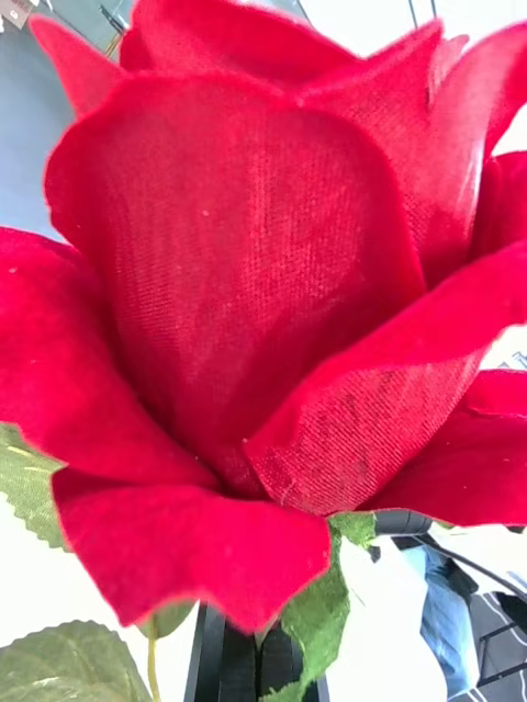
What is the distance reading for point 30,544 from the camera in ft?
1.395

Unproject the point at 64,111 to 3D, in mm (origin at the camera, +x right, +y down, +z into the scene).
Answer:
(-1773, -2165, 3837)

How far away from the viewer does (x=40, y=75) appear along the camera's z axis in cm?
391.4

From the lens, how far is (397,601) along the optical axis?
722 millimetres

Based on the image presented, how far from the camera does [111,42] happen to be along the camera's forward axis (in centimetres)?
460.0

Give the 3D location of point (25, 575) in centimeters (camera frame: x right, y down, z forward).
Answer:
(-22.1, 21.2, 40.1)

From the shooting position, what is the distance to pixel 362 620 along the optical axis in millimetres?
712

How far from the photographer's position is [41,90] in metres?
3.713

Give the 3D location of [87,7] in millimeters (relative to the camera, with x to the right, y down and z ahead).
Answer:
(-1788, -3549, 4382)

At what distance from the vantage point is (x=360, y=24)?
4737 mm

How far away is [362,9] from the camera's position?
461.1 cm

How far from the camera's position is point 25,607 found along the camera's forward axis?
38.4cm
